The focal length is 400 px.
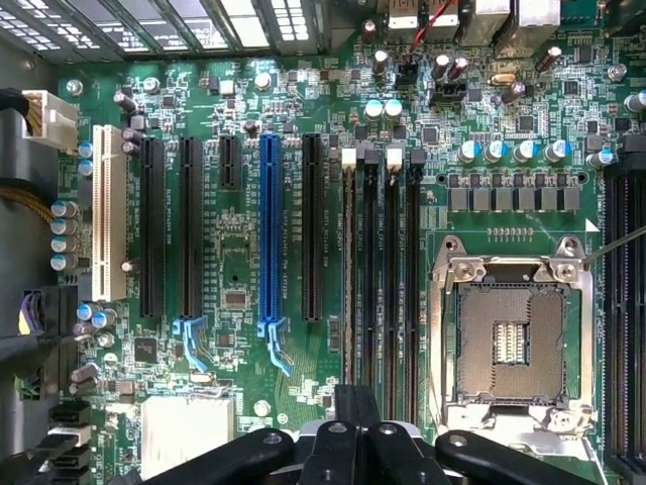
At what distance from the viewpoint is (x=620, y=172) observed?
17.8 cm

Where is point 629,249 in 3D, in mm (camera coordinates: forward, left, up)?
(185, -145, -1)

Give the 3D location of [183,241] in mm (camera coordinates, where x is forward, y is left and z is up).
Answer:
(200, 70, 3)

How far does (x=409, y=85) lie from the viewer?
19.6 cm

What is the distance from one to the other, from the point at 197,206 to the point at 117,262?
48 millimetres

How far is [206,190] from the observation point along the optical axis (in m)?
0.204

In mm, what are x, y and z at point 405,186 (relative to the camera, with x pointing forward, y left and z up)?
(193, -40, 30)

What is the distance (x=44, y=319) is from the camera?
186 millimetres

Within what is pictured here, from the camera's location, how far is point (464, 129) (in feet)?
0.636

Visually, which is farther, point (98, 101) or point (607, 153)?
point (98, 101)

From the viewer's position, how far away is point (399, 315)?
0.194m

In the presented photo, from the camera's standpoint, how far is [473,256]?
0.191 metres

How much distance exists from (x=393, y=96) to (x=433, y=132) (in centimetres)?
2.7

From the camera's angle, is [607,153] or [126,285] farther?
[126,285]

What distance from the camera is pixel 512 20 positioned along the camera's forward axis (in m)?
0.169

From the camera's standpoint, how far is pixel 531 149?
0.601 feet

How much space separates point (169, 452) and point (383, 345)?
0.119m

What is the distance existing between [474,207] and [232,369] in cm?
14.4

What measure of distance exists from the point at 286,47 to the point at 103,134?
99mm

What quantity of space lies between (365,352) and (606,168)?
0.473 feet
